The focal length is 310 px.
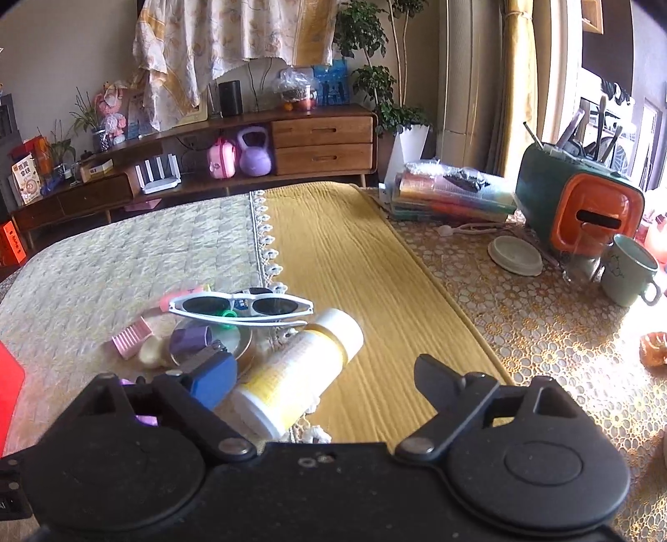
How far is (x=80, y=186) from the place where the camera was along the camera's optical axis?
1.32 meters

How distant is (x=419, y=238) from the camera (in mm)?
405

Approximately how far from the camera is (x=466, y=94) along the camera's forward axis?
1.24 m

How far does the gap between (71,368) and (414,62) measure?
1818mm

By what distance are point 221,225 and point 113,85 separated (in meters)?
1.71

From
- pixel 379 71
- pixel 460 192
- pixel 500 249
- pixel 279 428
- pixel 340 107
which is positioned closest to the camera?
pixel 279 428

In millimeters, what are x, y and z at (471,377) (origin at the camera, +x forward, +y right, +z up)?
(89, 46, -30)

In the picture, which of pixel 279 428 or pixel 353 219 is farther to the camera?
pixel 353 219

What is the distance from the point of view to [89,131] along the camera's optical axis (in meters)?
1.35

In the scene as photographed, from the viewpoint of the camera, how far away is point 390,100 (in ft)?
4.69

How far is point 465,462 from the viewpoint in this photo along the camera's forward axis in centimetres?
4.8

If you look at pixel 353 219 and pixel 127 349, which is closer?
pixel 127 349

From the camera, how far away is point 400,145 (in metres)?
1.44

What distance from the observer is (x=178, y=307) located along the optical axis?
24.1cm

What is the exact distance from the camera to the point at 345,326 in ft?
0.76

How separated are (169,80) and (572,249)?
6.076 feet

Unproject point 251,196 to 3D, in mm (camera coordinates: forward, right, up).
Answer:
(523, -134, 155)

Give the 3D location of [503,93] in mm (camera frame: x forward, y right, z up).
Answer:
(1085, 829, 902)

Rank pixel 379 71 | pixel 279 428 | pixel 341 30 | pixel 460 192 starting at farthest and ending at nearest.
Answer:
pixel 379 71
pixel 341 30
pixel 460 192
pixel 279 428

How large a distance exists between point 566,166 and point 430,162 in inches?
9.50

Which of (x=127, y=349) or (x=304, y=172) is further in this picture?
(x=304, y=172)

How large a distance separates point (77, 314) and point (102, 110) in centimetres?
177.5

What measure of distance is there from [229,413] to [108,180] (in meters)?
1.75
